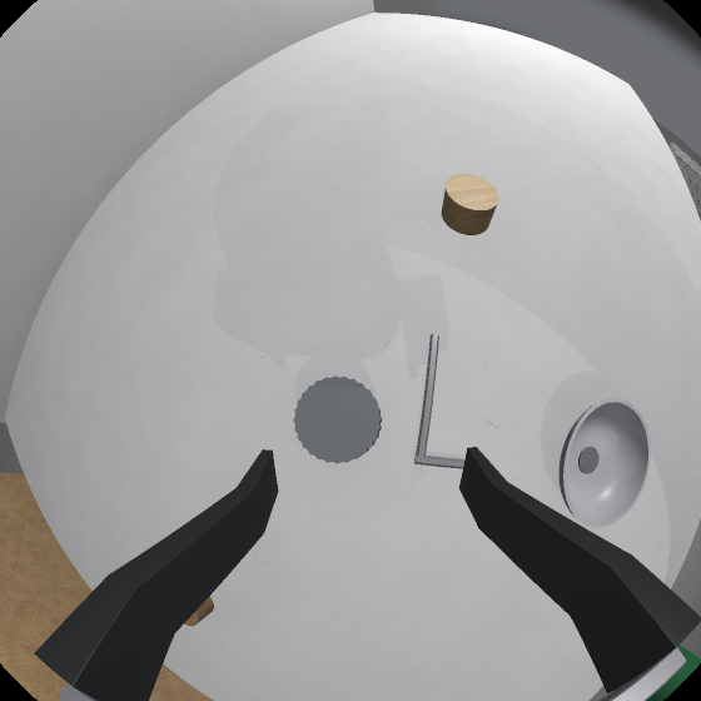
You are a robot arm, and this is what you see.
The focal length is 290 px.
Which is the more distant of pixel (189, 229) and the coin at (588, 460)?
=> Pixel (189, 229)
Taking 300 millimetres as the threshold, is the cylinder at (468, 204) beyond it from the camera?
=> No
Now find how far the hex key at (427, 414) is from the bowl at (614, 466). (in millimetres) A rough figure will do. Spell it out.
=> One hundred sixty millimetres
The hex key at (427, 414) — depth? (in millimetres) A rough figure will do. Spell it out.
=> One hundred seventy-eight millimetres
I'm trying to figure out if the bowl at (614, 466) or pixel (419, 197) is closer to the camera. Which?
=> The bowl at (614, 466)
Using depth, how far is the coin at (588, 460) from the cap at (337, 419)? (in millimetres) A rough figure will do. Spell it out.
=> One hundred eighty-two millimetres
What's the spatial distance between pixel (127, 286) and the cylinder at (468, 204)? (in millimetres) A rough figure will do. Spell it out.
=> Three hundred fifty-one millimetres
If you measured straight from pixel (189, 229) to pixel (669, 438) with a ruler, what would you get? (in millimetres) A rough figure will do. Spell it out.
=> Five hundred nineteen millimetres
